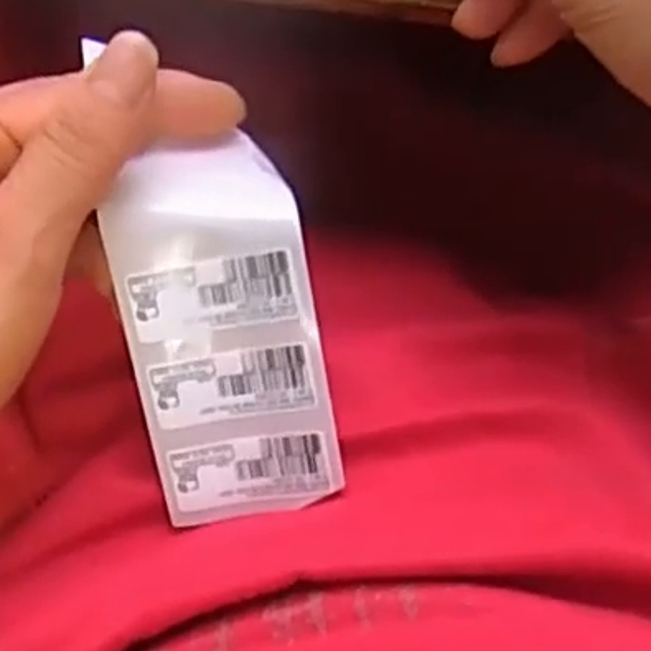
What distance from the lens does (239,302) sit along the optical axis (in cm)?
26.4

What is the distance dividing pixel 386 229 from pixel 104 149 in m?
0.21

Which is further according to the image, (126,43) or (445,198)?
(445,198)

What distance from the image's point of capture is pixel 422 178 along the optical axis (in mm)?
425

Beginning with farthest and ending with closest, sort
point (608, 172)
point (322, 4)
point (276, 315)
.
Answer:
point (608, 172) > point (322, 4) > point (276, 315)

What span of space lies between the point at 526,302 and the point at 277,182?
123 millimetres

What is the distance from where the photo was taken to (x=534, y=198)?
1.334 ft

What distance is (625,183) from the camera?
38.5 cm

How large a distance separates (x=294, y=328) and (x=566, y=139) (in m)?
0.18

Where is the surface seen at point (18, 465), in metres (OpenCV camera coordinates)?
(-0.099, 0.045, 0.317)

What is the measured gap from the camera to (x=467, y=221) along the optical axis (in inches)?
16.48

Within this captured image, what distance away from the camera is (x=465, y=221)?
0.42 m

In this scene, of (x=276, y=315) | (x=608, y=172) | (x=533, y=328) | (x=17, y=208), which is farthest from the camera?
(x=608, y=172)

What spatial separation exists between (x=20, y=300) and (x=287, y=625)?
0.10 m

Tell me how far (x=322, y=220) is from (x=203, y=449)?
0.589 ft

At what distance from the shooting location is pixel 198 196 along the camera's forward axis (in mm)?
264

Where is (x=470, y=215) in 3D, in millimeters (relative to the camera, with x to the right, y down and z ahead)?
(60, -46, 418)

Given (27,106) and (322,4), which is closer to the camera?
(27,106)

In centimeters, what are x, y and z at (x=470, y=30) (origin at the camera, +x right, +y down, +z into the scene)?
(3.9, -8.0, 27.7)

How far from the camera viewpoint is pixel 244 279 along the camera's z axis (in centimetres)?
26.2

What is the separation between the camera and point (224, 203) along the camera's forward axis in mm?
263

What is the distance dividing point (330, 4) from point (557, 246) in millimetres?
148

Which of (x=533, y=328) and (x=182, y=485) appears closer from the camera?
(x=182, y=485)
